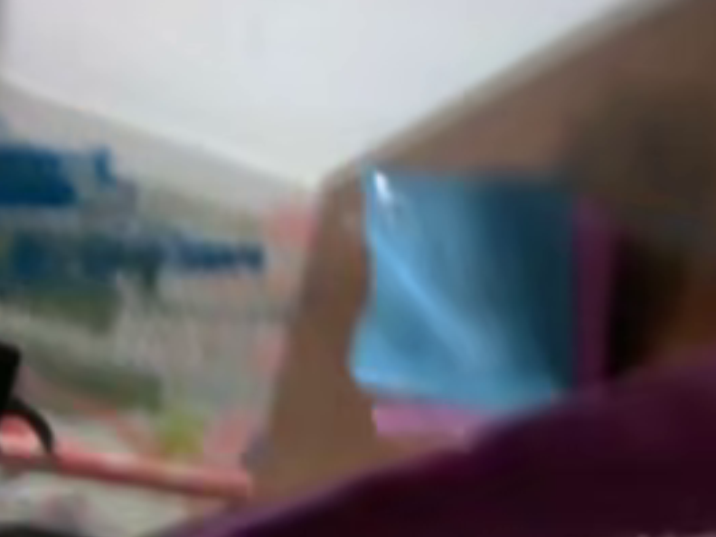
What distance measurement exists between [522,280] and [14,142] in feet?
2.995

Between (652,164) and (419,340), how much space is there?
15.7 cm

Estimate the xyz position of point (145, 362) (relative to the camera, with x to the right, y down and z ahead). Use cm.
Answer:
(-26.4, 12.3, 120.6)

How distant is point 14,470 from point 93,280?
0.246 m

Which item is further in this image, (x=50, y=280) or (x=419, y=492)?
(x=50, y=280)

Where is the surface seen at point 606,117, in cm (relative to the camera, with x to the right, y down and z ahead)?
(14.8, -9.0, 51.5)

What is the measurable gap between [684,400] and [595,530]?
0.189 feet

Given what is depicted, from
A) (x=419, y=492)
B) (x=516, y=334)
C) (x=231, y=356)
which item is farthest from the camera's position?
(x=231, y=356)

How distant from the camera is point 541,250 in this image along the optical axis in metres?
0.403

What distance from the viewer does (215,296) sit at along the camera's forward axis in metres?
1.239

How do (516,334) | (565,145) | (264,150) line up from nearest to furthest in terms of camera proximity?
(516,334) → (565,145) → (264,150)

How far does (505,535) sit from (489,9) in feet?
1.484

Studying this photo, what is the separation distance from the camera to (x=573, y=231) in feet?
1.380

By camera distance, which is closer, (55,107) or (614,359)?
(614,359)

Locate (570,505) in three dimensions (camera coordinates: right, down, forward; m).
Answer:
(0.072, 0.081, 0.287)

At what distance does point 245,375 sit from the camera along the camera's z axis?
124.4 centimetres

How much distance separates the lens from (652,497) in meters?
0.288

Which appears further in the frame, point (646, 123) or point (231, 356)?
point (231, 356)

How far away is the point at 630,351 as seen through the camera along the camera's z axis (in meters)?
0.432

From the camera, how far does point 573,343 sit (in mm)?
411

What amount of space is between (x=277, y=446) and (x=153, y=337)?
1.079 feet

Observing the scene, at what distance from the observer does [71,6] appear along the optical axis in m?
0.896

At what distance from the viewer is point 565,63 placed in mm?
582
